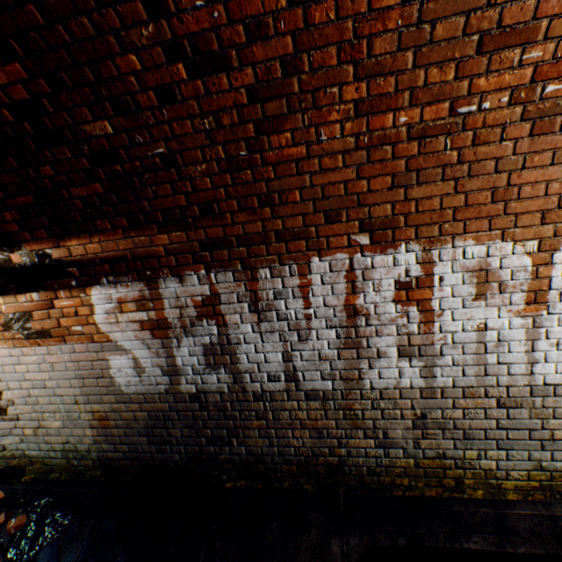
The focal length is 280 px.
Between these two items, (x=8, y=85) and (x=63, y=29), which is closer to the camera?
(x=63, y=29)

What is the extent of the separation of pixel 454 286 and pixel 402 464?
1.59m

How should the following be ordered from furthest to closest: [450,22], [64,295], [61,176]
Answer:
[64,295], [61,176], [450,22]

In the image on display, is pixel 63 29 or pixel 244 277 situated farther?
pixel 244 277

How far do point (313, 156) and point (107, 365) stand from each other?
2653 mm

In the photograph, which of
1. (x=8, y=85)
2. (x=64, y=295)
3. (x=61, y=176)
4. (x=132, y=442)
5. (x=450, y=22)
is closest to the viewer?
(x=450, y=22)

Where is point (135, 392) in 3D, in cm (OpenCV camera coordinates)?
(-142, 108, 274)

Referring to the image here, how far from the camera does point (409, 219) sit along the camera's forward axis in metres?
1.98

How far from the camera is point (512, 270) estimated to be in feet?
6.49

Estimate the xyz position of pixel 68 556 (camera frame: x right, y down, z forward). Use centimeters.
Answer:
(-202, 261, 267)

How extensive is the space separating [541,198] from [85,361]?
3.96 m

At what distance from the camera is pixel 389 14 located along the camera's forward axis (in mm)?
1399

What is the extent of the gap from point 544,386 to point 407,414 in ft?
3.32

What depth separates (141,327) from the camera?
2.57 m

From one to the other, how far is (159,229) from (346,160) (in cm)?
152

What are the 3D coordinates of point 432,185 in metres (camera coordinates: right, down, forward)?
(1.01, -0.64, 1.88)

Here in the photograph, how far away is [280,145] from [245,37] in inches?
22.4

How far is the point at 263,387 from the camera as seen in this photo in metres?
2.50

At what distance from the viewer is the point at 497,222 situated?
6.26ft

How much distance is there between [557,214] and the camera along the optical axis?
1.84 meters

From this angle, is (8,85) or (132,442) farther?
(132,442)

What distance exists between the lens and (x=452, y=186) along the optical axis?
1867 millimetres

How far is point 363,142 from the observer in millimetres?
1798
